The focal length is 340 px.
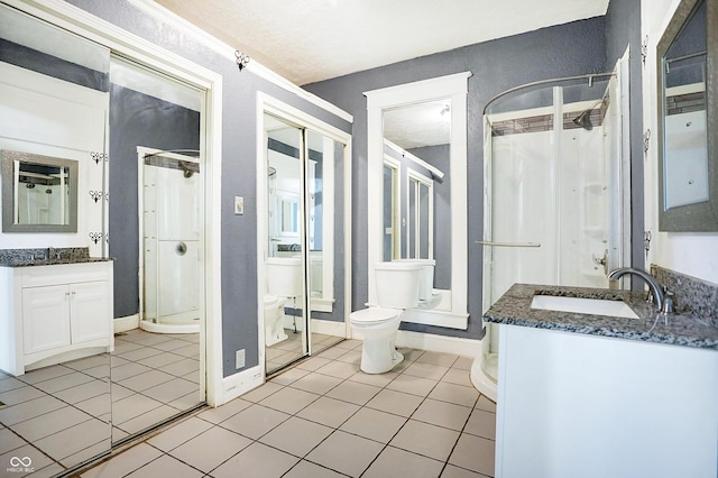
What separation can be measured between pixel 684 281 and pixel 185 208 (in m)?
3.57

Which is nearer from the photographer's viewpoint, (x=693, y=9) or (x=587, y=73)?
(x=693, y=9)

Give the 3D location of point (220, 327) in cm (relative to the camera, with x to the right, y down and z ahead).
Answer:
(-86, 54, 207)

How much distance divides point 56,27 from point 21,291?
1167mm

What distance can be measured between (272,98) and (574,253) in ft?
7.75

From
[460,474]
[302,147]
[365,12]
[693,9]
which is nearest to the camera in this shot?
[693,9]

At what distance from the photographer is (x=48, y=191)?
1560 mm

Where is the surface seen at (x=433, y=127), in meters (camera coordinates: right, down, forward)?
(0.70, -1.04, 3.13)

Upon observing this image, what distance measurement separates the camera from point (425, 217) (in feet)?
10.3

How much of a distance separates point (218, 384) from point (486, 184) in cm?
232

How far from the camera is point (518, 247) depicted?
7.65 ft

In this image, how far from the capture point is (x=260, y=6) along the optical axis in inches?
92.7

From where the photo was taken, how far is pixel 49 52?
4.90ft

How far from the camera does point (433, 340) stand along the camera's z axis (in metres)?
3.08

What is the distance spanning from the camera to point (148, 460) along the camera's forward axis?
1.56m

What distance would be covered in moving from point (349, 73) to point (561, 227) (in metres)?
2.47

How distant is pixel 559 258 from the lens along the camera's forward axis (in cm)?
220

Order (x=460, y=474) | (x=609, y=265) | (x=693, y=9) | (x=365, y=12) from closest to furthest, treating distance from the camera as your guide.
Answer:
(x=693, y=9) → (x=460, y=474) → (x=609, y=265) → (x=365, y=12)

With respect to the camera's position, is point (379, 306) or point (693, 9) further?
point (379, 306)

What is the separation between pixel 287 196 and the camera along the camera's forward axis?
294 centimetres

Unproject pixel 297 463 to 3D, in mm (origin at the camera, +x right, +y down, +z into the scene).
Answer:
(-280, 1030, 1538)

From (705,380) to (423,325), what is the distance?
7.90 ft

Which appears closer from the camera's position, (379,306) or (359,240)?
(379,306)
